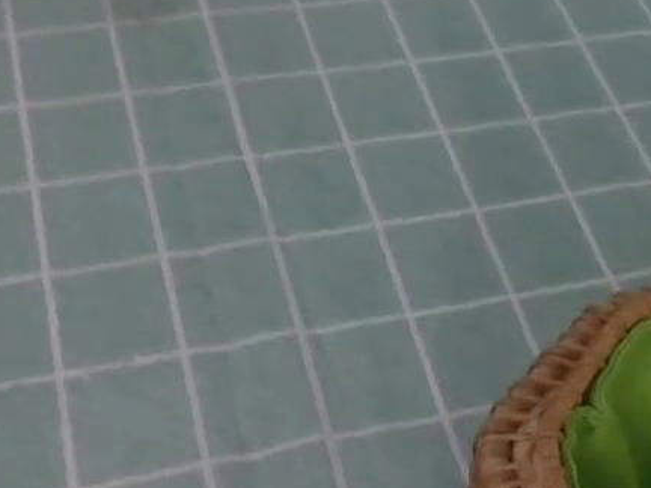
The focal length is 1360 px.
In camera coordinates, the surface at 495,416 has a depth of 33.8 cm.
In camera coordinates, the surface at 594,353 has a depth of 34.8 cm.
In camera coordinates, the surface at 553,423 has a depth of 32.9 cm.
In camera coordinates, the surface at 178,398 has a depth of 49.2 cm.
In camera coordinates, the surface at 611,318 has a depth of 36.0 cm.
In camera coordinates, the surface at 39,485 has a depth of 46.6 cm.
